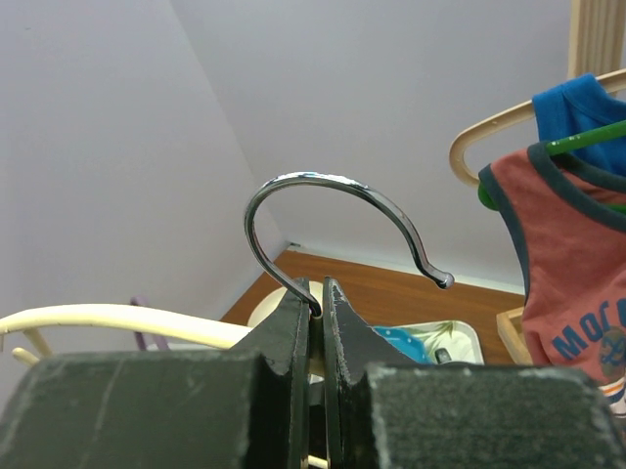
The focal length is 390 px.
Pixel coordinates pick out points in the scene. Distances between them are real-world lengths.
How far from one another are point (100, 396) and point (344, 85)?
0.753 m

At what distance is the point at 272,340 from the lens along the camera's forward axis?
0.086 metres

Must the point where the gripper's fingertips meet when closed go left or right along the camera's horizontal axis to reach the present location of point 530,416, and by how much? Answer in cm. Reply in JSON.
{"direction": "right", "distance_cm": 1.8}

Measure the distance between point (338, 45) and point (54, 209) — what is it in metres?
0.589

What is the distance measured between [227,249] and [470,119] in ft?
2.181

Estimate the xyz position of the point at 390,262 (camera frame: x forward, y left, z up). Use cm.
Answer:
(94.0, -17.1, -5.3)

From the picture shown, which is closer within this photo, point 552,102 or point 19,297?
point 552,102

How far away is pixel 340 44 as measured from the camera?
67.0 centimetres

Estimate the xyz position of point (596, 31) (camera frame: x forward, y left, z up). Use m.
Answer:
(0.381, -0.276, 0.209)

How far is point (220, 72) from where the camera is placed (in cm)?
87.7

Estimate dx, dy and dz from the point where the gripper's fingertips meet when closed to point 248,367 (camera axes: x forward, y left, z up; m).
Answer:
(-0.113, 0.005, 0.006)

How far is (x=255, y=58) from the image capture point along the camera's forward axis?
0.793 metres

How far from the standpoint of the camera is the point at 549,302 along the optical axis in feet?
1.316

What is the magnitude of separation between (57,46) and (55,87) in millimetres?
71

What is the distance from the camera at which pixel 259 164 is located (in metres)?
1.009

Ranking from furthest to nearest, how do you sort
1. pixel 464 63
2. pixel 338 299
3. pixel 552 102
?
1. pixel 464 63
2. pixel 552 102
3. pixel 338 299

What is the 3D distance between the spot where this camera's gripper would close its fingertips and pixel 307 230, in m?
0.930

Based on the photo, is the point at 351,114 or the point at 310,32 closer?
the point at 310,32

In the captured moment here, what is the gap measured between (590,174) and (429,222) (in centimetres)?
46.7

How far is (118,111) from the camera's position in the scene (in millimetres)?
752

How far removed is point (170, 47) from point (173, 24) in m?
0.049

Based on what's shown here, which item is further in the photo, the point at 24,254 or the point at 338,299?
the point at 24,254

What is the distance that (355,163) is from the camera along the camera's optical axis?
82.4 centimetres

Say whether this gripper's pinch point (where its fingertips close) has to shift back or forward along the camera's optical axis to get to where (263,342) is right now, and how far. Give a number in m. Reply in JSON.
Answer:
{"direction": "back", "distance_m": 0.065}

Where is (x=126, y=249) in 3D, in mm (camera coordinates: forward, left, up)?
(802, 407, -19)

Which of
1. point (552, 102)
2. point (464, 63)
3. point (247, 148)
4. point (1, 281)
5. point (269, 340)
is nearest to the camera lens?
point (269, 340)

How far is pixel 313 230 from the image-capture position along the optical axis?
106.2 centimetres
